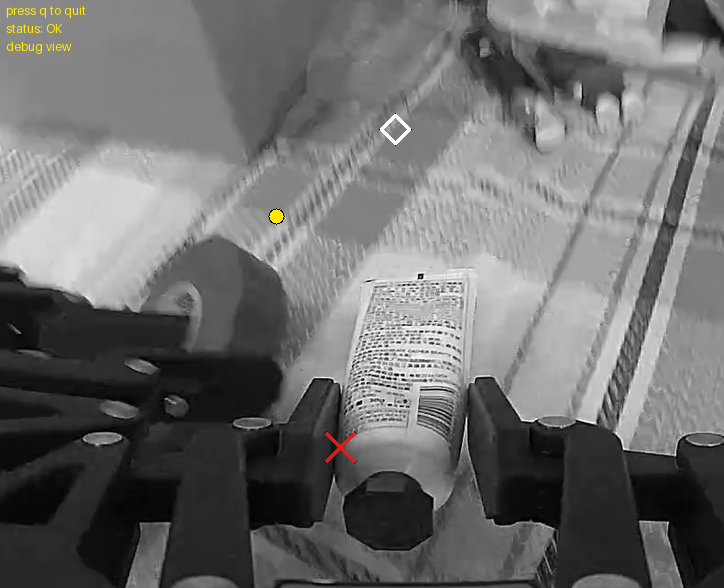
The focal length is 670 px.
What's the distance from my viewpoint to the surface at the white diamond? 318mm
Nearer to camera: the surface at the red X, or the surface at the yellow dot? the surface at the red X
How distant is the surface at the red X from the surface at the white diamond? 216mm
